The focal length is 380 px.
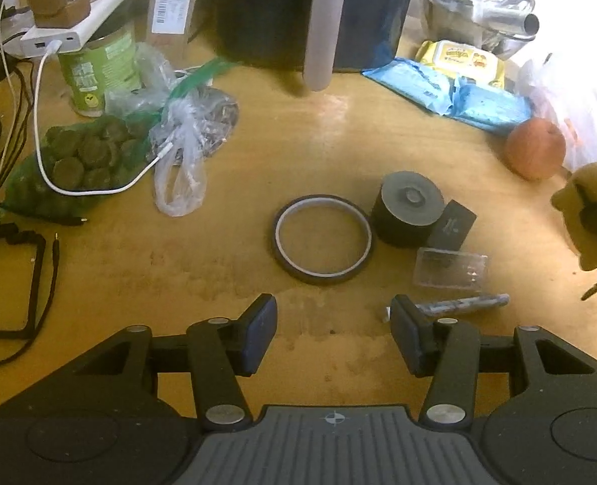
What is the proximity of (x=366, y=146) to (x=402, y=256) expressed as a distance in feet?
0.457

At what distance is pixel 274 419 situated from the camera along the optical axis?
6.0cm

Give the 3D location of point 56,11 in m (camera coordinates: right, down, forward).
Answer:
(-0.218, -0.192, 0.226)

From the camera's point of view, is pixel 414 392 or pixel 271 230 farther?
pixel 271 230

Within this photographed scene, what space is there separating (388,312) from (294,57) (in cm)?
33.6

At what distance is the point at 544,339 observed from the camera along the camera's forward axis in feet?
0.271

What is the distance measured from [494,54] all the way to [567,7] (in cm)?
42.8

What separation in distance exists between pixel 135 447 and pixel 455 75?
51.9cm

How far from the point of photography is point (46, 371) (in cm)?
23.2

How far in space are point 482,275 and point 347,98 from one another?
27.1 cm

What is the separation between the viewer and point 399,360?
27.1 cm

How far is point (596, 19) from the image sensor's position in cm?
59.5

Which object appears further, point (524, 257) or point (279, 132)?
point (279, 132)

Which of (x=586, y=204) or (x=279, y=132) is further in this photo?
(x=279, y=132)

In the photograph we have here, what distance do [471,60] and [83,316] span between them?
1.884 ft

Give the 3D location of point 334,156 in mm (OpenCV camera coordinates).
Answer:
(37, -90, 381)

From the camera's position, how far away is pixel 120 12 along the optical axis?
313 millimetres

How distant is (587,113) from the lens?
1.108 feet

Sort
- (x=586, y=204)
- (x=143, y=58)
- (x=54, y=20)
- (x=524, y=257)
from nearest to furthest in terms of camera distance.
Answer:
(x=586, y=204) < (x=54, y=20) < (x=524, y=257) < (x=143, y=58)

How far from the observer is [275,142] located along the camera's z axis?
0.382m

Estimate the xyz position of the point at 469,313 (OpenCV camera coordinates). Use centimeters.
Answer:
(14.6, 6.4, 29.6)

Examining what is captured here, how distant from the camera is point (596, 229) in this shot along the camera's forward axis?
0.547 feet

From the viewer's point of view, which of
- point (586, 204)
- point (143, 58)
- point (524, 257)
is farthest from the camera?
point (143, 58)
